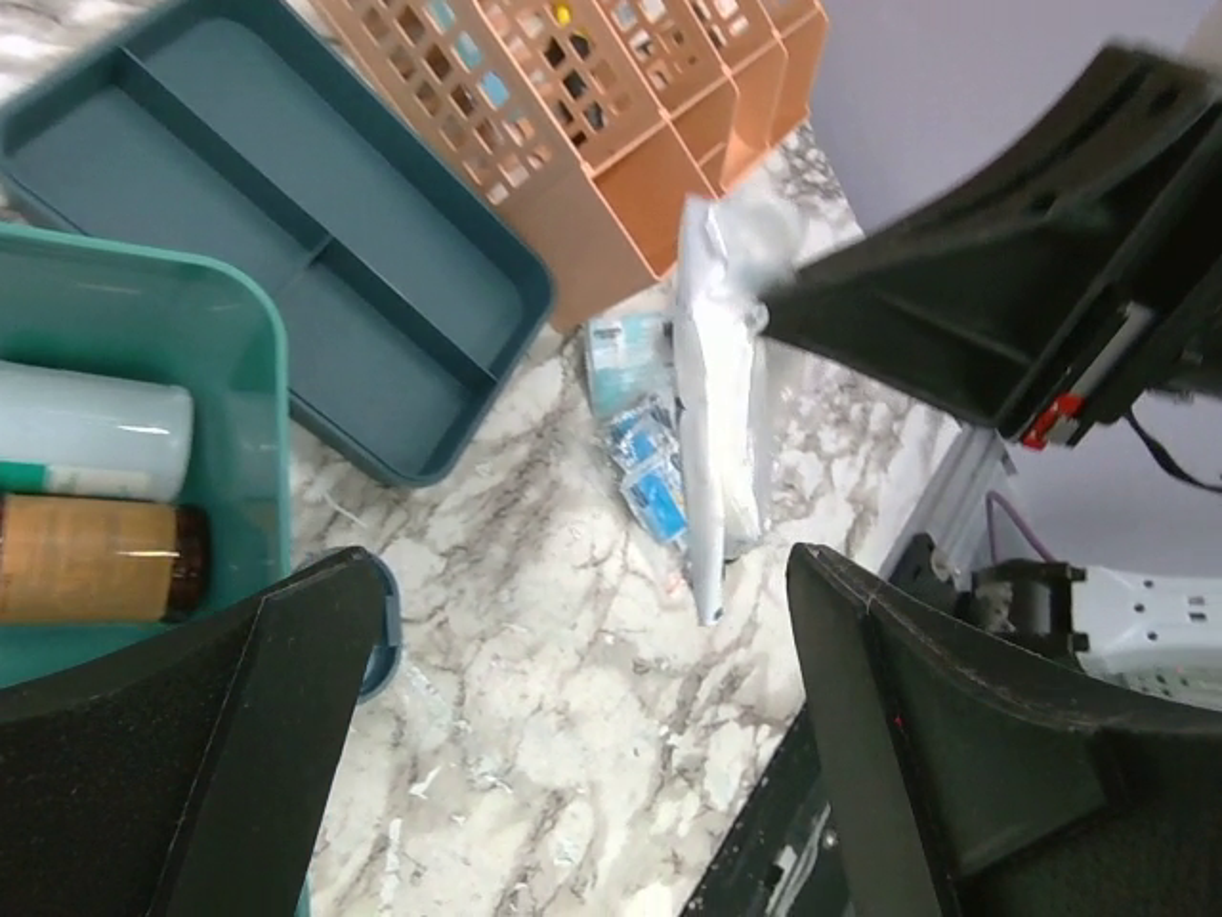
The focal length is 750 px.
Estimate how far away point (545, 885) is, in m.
0.38
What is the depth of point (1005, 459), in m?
0.81
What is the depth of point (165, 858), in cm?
7.8
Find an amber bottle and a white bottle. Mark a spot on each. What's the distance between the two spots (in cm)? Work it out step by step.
Amber bottle: at (86, 558), depth ≈ 24.4 cm
White bottle: at (94, 432), depth ≈ 25.2 cm
Difference across the image ≈ 4.2 cm
Depth difference = 25.2 − 24.4 = 0.8 cm
Straight-line distance = √(difference across the image² + depth difference²) = √(4.2² + 0.8²) = 4.3 cm
